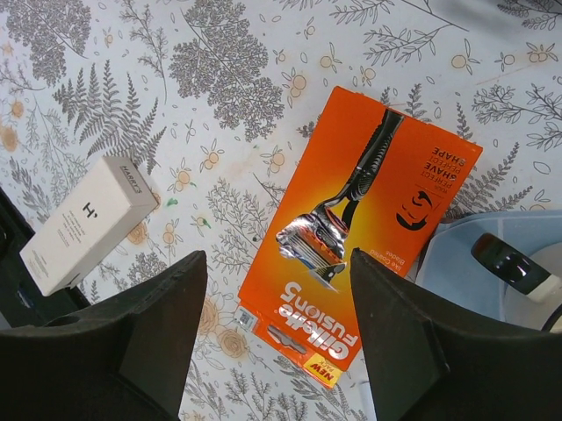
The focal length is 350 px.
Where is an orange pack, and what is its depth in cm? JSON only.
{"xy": [378, 197], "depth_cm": 22.5}
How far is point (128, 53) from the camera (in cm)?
32.1
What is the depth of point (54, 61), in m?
0.361
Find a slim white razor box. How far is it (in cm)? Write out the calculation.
Position in the image: (111, 199)
Edge pixels: (62, 203), (110, 251)
Span in pixels = √((110 − 62)² + (251 − 203)²) = 68 px
Real span ≈ 6.3 cm
Depth = focal length × real span ÷ span in pixels = 350 × 6.3 ÷ 68 = 32.4 cm
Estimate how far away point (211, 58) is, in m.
0.288
